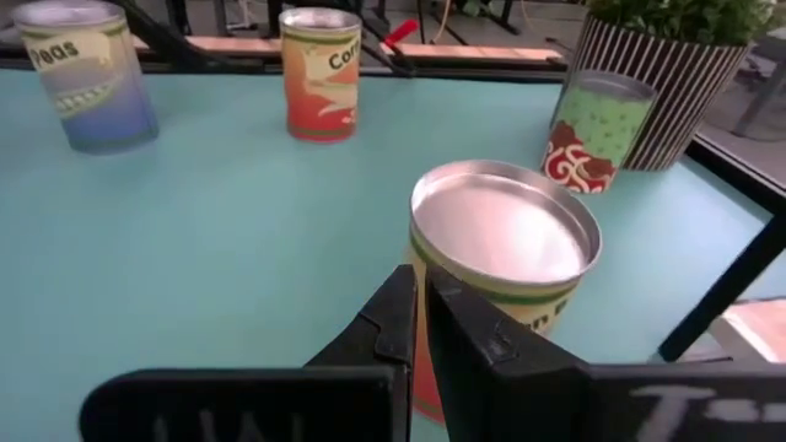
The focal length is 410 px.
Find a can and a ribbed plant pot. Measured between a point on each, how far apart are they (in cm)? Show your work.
Can: pixel (321, 30), depth: about 30.9 cm
Ribbed plant pot: pixel (689, 69), depth: about 31.7 cm
Offset across the image: about 29.2 cm
Depth offset = 31.7 - 30.9 = 0.8 cm
Distance = sqrt(offset across the image^2 + depth offset^2) = sqrt(29.2^2 + 0.8^2) = 29.2 cm
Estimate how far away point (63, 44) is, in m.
0.272
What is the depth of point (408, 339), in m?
0.068
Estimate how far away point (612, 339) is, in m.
0.231
